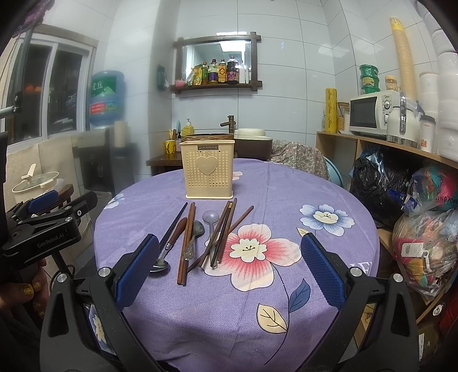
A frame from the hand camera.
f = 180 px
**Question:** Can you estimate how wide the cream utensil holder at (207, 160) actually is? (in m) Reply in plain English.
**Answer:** roughly 0.13 m

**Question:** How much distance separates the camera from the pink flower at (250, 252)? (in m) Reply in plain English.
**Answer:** 0.28 m from the camera.

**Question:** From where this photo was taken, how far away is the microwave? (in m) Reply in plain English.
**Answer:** The microwave sits about 0.71 m away.

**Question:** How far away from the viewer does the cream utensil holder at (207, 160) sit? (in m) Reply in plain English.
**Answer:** About 0.45 m from the camera.

